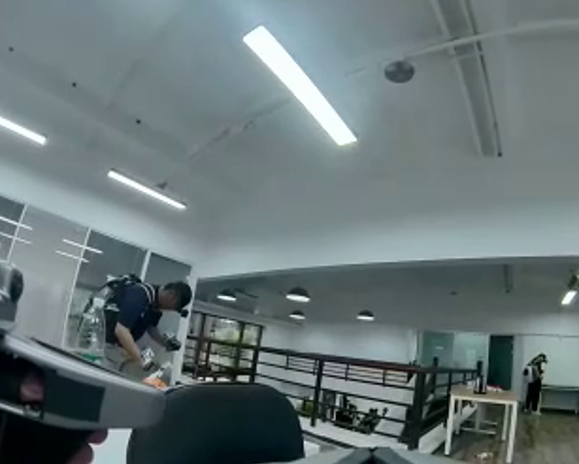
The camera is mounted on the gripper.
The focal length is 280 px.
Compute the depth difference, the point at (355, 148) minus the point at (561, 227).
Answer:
1.72 metres
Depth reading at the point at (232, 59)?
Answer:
3.08 metres
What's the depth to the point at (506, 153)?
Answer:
2.68 metres
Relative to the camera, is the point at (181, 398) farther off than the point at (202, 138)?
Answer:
nope
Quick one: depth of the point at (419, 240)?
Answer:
3.01 metres
